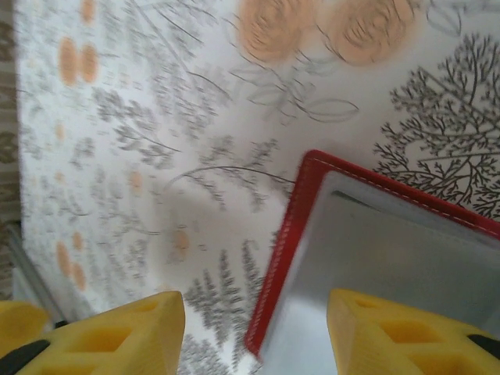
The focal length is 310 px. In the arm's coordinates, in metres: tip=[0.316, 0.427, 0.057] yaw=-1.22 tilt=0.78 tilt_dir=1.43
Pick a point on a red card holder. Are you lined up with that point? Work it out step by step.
Red card holder: pixel (285, 234)
Going straight down, the gripper lands at: (319, 267)
Error right in the picture ~ -0.017 m
Error up in the picture ~ 0.011 m
Picture right, in the arm's axes = (cos(yaw), sin(yaw)) = (cos(-1.22), sin(-1.22)) = (0.344, -0.939)
Picture up, in the arm's axes = (-sin(yaw), cos(yaw)) = (0.939, 0.344)
Move = error right * picture right + error up * picture up = -0.017 * (0.344, -0.939) + 0.011 * (0.939, 0.344) = (0.004, 0.020) m
New position = tip + move = (0.316, 0.427) + (0.004, 0.020) = (0.320, 0.447) m
Distance to move = sqrt(0.004**2 + 0.020**2) = 0.02040 m
Lined up (within 0.02 m)? 0.02040 >= 0.02, so no
